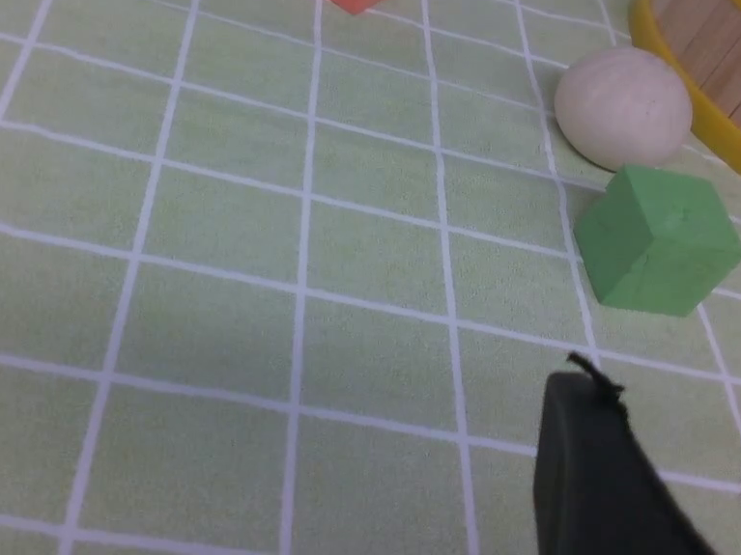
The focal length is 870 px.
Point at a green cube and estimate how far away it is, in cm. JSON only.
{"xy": [662, 249], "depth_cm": 27.6}
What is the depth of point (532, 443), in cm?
25.0
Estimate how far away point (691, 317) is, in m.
0.307
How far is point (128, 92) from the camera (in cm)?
28.6
